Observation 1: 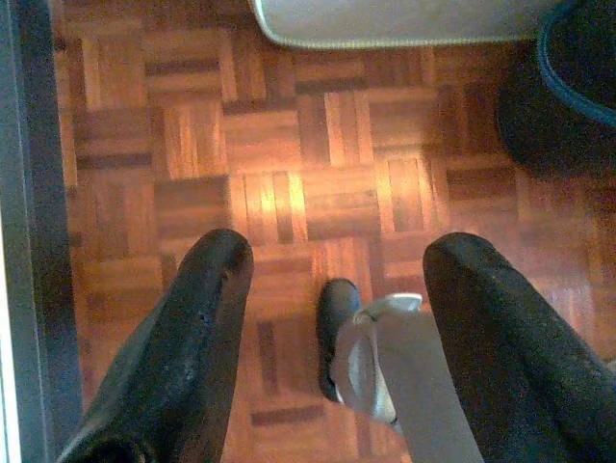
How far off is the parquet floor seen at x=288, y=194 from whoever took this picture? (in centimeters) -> 65.0 centimetres
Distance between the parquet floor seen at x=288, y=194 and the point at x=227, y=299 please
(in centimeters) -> 58.0 centimetres
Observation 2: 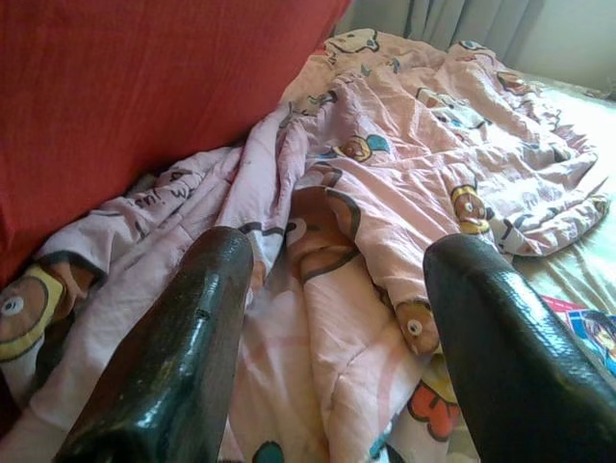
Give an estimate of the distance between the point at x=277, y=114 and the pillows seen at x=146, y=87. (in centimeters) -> 39.3 centimetres
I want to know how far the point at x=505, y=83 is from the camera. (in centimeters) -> 104.1 centimetres
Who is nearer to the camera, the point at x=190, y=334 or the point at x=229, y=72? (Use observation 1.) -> The point at x=190, y=334
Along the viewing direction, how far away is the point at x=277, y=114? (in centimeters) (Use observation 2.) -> 64.9 centimetres
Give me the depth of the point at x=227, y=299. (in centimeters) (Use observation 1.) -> 7.6 centimetres
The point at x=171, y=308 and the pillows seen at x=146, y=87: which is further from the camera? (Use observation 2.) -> The pillows seen at x=146, y=87
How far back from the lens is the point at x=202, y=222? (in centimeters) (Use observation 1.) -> 63.9 centimetres
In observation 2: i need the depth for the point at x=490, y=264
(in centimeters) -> 7.8 centimetres
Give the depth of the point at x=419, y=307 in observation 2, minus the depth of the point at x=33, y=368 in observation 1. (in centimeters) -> -15.0 centimetres
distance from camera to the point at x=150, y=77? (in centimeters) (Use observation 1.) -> 63.8 centimetres
